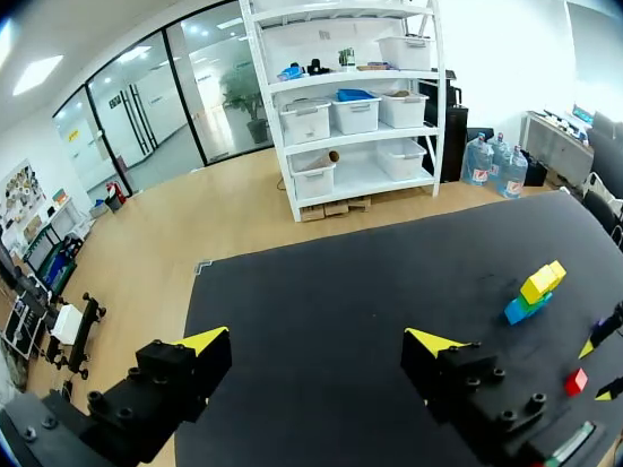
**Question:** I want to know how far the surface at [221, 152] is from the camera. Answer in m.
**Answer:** 3.007

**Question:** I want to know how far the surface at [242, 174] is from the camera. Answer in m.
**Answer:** 2.575

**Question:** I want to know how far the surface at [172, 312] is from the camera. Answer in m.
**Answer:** 1.294

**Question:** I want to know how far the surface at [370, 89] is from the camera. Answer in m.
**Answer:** 1.544

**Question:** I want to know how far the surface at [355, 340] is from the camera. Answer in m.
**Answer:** 0.307

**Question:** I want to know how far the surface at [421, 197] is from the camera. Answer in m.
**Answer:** 1.728

